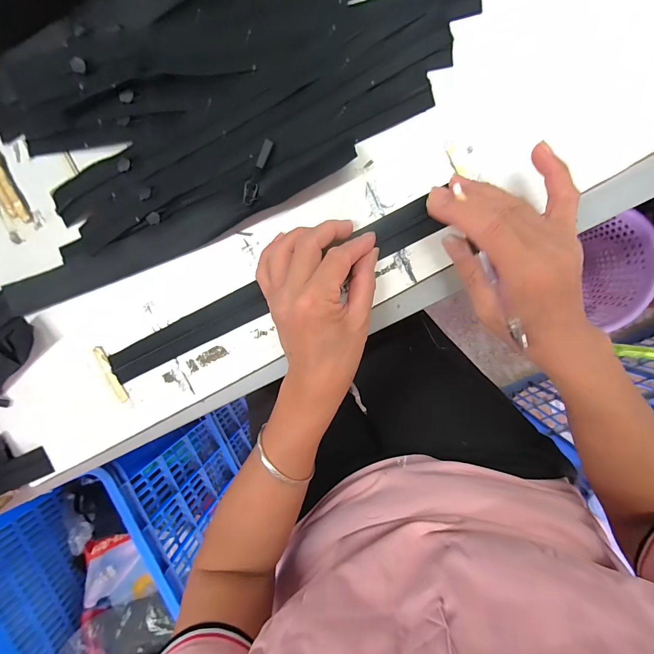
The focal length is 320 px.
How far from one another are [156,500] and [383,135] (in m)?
0.664

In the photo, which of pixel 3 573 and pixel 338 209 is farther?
pixel 3 573

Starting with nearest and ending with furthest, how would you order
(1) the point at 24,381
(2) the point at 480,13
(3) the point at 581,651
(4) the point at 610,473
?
1. (3) the point at 581,651
2. (2) the point at 480,13
3. (4) the point at 610,473
4. (1) the point at 24,381

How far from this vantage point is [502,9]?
24.1cm

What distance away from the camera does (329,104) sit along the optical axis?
262 millimetres

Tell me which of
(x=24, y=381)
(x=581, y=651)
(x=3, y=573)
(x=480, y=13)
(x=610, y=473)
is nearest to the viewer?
(x=581, y=651)

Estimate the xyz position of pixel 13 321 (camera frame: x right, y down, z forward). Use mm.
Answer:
(-306, -5, 316)

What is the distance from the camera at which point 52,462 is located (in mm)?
338

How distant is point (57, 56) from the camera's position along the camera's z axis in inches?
10.66

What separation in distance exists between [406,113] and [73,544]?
1043mm

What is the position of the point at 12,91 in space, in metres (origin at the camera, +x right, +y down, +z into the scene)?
(-0.281, -0.210, 0.290)

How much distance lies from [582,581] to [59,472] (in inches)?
17.84

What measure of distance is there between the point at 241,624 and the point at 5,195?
1.438 ft

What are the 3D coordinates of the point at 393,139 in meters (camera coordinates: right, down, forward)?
(0.054, -0.152, 0.263)

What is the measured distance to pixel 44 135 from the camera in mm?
296

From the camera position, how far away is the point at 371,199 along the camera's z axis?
0.270 metres

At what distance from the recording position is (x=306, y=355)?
0.242m

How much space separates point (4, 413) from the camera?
1.101ft

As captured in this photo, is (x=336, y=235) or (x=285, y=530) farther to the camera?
(x=285, y=530)

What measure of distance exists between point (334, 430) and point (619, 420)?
0.311 meters

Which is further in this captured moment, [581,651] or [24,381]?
[24,381]

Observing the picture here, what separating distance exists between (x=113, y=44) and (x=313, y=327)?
29.1 cm

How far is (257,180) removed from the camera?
27.2cm
